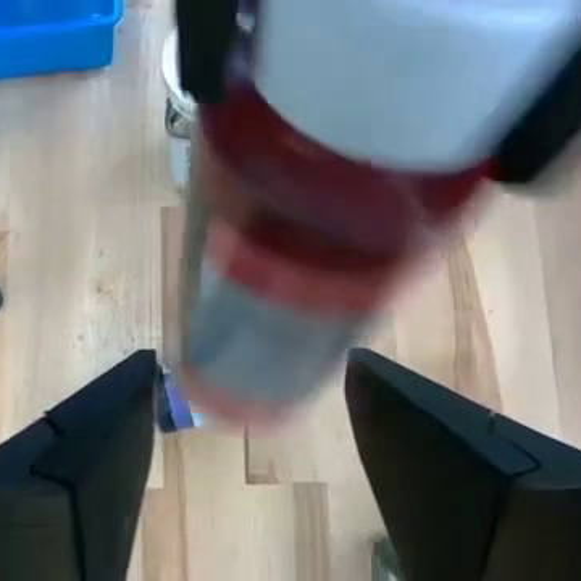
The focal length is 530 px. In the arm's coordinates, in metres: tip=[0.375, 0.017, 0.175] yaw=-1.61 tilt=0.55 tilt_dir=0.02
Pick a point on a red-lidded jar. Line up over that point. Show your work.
Red-lidded jar: pixel (380, 86)
Going straight down, the gripper lands at: (264, 378)
Error right in the image: about 0.005 m
Error up in the image: about 0.021 m
Image right, in the arm's axes = (cos(yaw), sin(yaw)) = (cos(-1.61), sin(-1.61)) = (-0.039, -0.999)
Image up, in the arm's axes = (-sin(yaw), cos(yaw)) = (0.999, -0.039)
Move = error right * image right + error up * image up = 0.005 * (-0.039, -0.999) + 0.021 * (0.999, -0.039) = (0.021, -0.006) m
Goal = tip + move = (0.375, 0.017) + (0.021, -0.006) = (0.396, 0.011) m
Distance to move = sqrt(0.021^2 + (-0.006)^2) = 0.022 m
Lined up to begin with (within 0.02 m)? 0.022 >= 0.02, so no
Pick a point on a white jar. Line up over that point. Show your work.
White jar: pixel (178, 112)
Going straight down, the gripper lands at: (264, 378)
Error right in the image: about -0.028 m
Error up in the image: about 0.111 m
Image right, in the arm's axes = (cos(yaw), sin(yaw)) = (cos(-1.61), sin(-1.61)) = (-0.039, -0.999)
Image up, in the arm's axes = (-sin(yaw), cos(yaw)) = (0.999, -0.039)
Move = error right * image right + error up * image up = -0.028 * (-0.039, -0.999) + 0.111 * (0.999, -0.039) = (0.112, 0.024) m
Goal = tip + move = (0.375, 0.017) + (0.112, 0.024) = (0.487, 0.041) m
Distance to move = sqrt(0.112^2 + 0.024^2) = 0.115 m
Lined up to begin with (within 0.02 m)? 0.115 >= 0.02, so no
